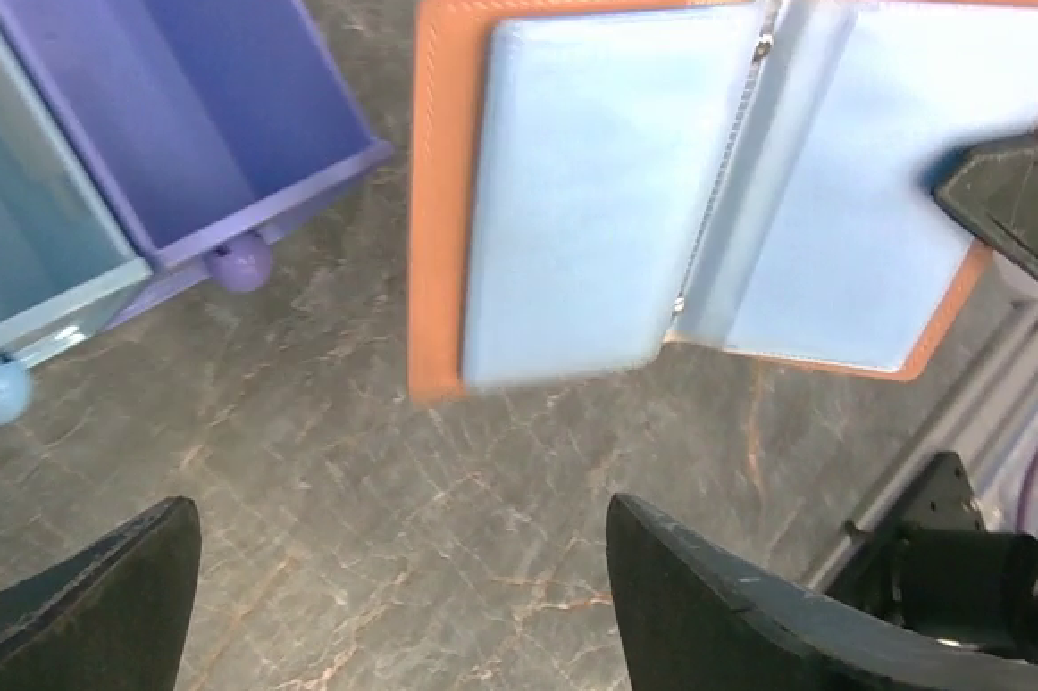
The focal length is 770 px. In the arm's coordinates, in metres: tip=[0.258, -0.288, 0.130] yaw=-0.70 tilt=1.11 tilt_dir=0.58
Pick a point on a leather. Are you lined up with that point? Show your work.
Leather: at (447, 140)
Spot straight below the gripper: (222, 523)
Error right in the picture ~ 0.009 m
Error up in the picture ~ 0.077 m
Picture right, in the arm's axes = (cos(yaw), sin(yaw)) = (cos(-0.70), sin(-0.70)) = (0.765, -0.644)
Picture up, in the arm's axes = (-sin(yaw), cos(yaw)) = (0.644, 0.765)
Move = error right * picture right + error up * picture up = 0.009 * (0.765, -0.644) + 0.077 * (0.644, 0.765) = (0.056, 0.053) m
Target = tip + move = (0.258, -0.288) + (0.056, 0.053) = (0.314, -0.235) m
Distance to move = sqrt(0.056**2 + 0.053**2) = 0.077 m
Lined up (within 0.02 m)? 0.077 >= 0.02, so no
